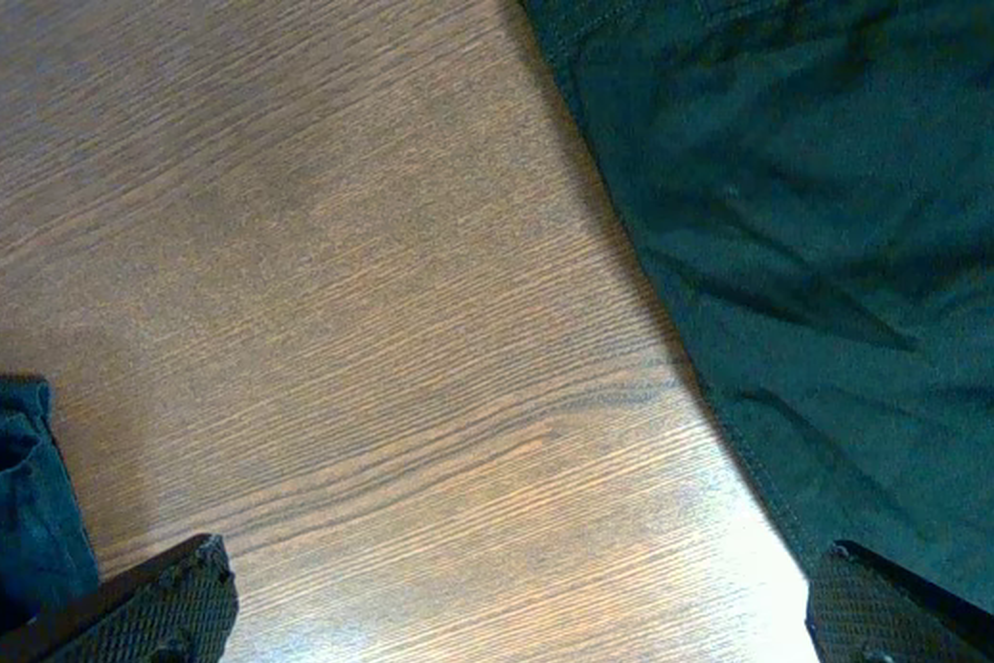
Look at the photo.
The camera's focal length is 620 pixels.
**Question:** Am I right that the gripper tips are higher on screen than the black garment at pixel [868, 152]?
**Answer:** No.

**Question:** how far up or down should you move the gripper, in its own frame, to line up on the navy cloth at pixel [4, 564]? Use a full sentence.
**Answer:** The up/down offset of the navy cloth at pixel [4, 564] from the tool axis, in the gripper's frame, is 166 mm down.

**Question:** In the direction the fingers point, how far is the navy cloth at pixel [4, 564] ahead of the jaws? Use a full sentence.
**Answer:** Along the tool axis, the navy cloth at pixel [4, 564] sits beyond the tool tip by 168 mm.

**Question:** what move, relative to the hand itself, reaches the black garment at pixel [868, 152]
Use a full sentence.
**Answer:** The arm brings its fingertips to the black garment at pixel [868, 152] by translating the gripper 136 mm to the right, 38 mm up and 183 mm forward.

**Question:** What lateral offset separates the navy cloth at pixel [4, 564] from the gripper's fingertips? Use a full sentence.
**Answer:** Relative to the jaws, the side-to-side position of the navy cloth at pixel [4, 564] is 269 mm to the left.

